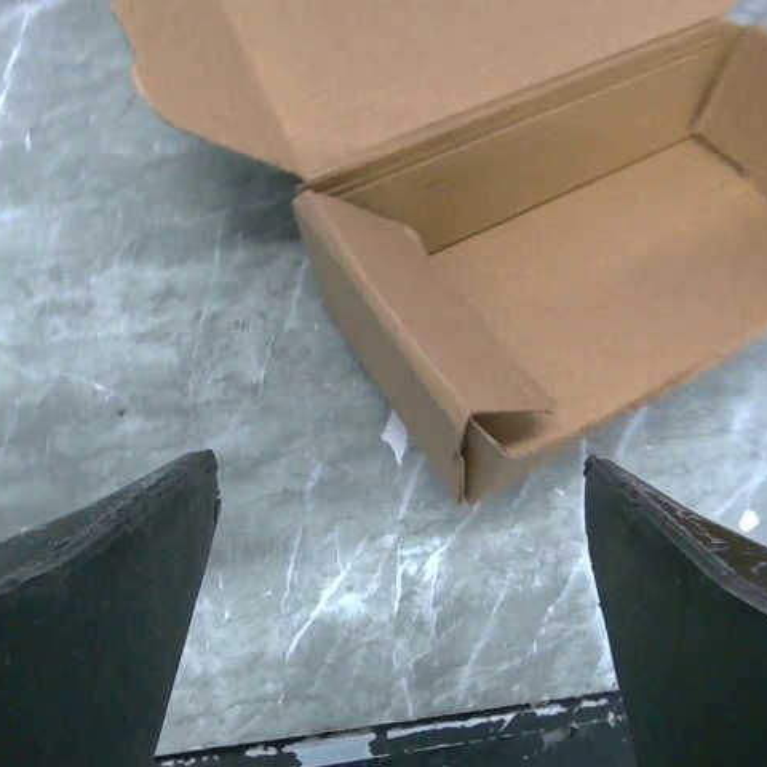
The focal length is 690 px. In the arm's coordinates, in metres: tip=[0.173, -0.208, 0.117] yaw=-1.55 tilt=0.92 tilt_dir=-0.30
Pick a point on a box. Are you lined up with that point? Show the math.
Box: at (601, 176)
Where the gripper would land if it went straight down: (298, 427)
Offset right in the image: about 0.120 m
Offset up in the image: about 0.100 m
Image right, in the arm's axes = (cos(yaw), sin(yaw)) = (cos(-1.55), sin(-1.55)) = (0.021, -1.000)
Image up, in the arm's axes = (-sin(yaw), cos(yaw)) = (1.000, 0.021)
Move = offset right * image right + offset up * image up = 0.120 * (0.021, -1.000) + 0.100 * (1.000, 0.021) = (0.103, -0.118) m
Goal = tip + move = (0.173, -0.208) + (0.103, -0.118) = (0.276, -0.326) m
Length of the move = sqrt(0.103^2 + (-0.118)^2) = 0.157 m
Lined up (within 0.02 m)? 0.157 >= 0.02, so no
